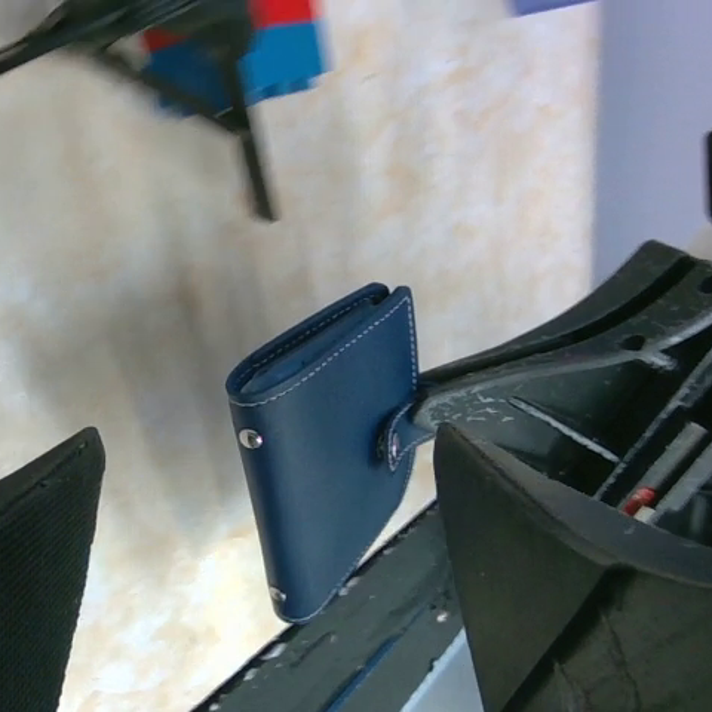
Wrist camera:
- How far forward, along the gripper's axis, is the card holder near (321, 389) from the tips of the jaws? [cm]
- 3.4 cm
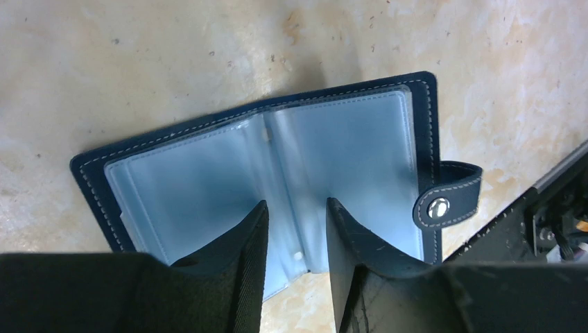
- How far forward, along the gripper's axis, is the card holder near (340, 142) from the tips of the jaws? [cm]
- 1.2 cm
